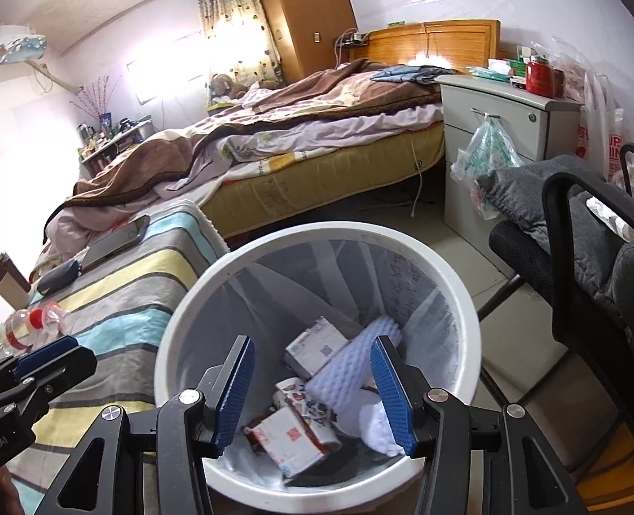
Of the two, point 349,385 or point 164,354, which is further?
point 349,385

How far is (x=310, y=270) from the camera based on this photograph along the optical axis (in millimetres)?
289

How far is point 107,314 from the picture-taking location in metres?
0.244

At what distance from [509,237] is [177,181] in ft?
2.955

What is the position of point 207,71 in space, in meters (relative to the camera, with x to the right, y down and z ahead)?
(-1.038, -1.835, 2.103)

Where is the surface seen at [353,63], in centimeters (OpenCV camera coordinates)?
(21.7, -113.5, 131.9)

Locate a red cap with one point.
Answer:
(35,317)

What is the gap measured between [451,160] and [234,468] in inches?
37.83

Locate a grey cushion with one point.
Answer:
(604, 255)

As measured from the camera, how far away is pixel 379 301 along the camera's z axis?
28.6cm

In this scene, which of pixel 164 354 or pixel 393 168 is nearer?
pixel 164 354

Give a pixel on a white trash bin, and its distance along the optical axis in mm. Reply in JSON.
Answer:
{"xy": [173, 336], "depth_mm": 201}

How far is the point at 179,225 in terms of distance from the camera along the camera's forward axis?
0.368 metres

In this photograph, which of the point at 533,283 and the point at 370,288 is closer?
the point at 370,288

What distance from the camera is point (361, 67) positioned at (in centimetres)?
131.3

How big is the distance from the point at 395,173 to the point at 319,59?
62.04 inches

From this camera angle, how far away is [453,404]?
0.222 ft

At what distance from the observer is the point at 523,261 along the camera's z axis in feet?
1.082

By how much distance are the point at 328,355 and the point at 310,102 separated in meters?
1.330

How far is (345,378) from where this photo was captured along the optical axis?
22.1cm
